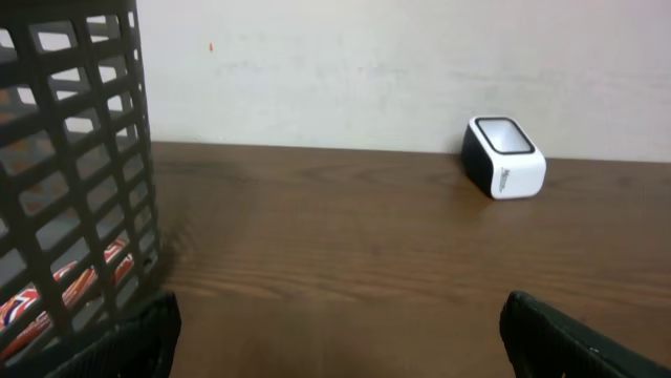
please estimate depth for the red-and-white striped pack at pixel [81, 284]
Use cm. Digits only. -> 20.2
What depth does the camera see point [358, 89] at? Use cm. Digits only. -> 56.7
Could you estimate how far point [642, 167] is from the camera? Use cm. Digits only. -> 61.6
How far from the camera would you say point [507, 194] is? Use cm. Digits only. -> 48.8
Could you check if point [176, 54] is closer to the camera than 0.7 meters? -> yes
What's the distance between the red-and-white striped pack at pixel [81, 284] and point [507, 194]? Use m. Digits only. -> 0.493
